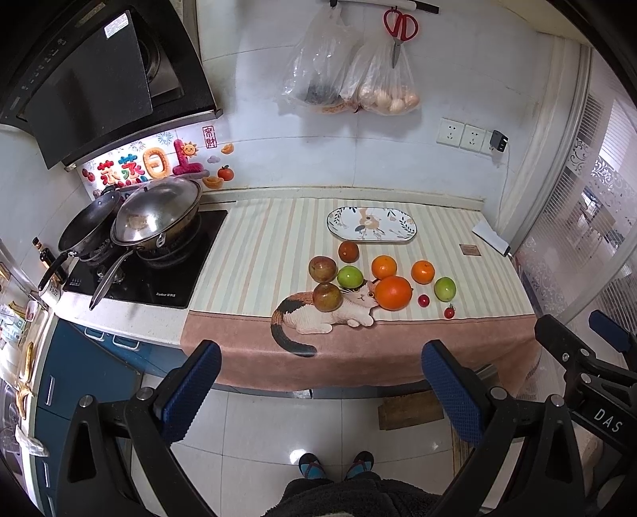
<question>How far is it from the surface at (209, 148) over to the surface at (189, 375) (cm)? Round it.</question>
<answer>82 cm</answer>
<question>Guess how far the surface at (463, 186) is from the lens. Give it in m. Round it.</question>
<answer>0.77 m</answer>
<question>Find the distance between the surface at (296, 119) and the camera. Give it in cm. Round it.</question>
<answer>63 cm</answer>
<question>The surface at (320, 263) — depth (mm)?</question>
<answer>577 mm</answer>
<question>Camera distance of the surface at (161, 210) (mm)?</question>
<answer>534 mm</answer>
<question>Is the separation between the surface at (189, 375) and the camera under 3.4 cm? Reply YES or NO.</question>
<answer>NO</answer>
